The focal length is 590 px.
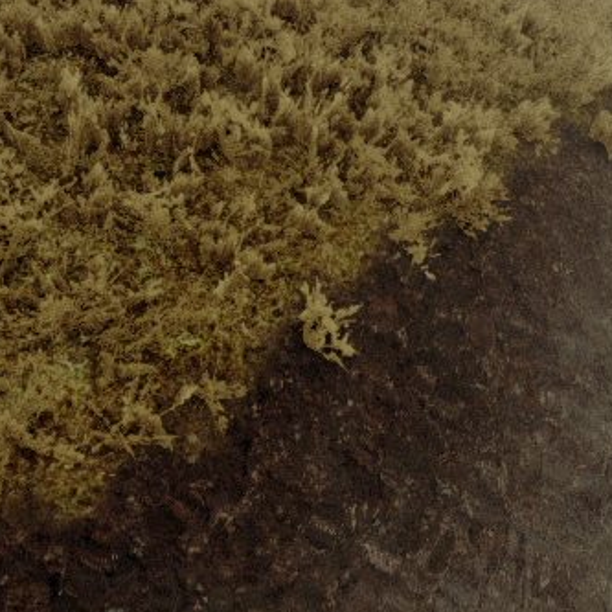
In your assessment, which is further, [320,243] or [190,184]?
[320,243]

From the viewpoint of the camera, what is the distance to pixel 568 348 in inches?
192

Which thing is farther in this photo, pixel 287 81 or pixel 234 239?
pixel 287 81

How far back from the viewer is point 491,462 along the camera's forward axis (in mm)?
4333

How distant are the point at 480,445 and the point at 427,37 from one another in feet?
11.9

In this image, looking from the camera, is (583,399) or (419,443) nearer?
(419,443)

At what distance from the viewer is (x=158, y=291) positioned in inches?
148

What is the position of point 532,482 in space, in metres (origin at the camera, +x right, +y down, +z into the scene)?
(1.65, 1.23, 4.38)

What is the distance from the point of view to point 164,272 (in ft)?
13.5

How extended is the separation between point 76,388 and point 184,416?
64cm

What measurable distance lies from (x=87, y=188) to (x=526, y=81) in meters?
4.24

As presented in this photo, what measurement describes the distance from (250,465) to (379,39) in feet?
13.6

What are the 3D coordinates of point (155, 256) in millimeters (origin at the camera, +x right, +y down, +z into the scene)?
(-1010, -372, 4149)

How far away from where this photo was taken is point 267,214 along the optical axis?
4.50 m

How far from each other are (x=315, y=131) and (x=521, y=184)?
2239mm

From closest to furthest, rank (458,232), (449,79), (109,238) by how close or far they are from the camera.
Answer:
(109,238) → (458,232) → (449,79)

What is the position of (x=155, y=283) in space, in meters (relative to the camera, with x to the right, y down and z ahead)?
(-0.92, -0.17, 3.82)

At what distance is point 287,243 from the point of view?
175 inches

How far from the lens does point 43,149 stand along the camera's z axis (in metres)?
4.19

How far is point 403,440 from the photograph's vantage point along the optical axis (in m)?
4.20

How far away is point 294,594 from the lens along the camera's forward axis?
12.2 ft

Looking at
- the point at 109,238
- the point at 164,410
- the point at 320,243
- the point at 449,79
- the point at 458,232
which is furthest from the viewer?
the point at 449,79

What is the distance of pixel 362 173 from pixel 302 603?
2.96 meters
